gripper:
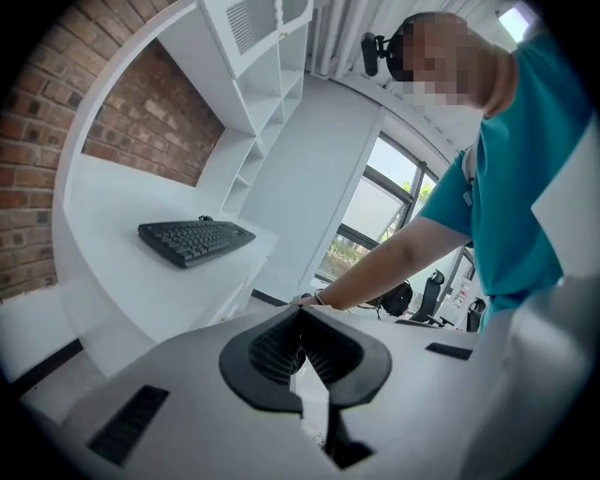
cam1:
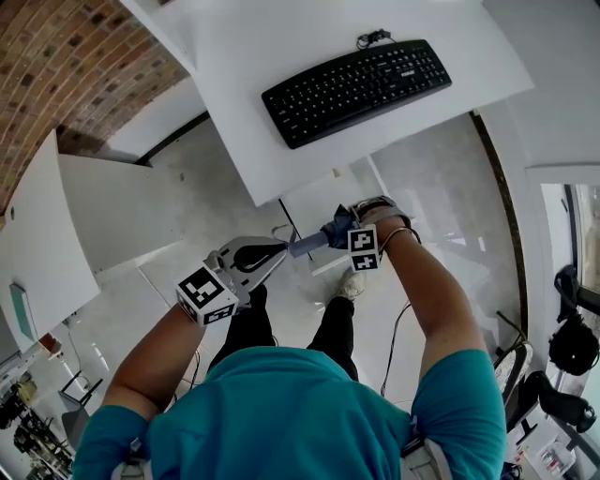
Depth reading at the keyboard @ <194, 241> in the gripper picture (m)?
0.262 m.
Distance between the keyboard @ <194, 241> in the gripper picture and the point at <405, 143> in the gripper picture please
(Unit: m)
2.547 m.
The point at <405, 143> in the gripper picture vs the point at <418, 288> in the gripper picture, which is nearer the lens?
The point at <405, 143> in the gripper picture.
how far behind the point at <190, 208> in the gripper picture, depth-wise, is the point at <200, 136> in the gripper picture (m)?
0.152 m.
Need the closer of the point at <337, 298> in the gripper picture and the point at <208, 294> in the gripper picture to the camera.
The point at <208, 294> in the gripper picture.
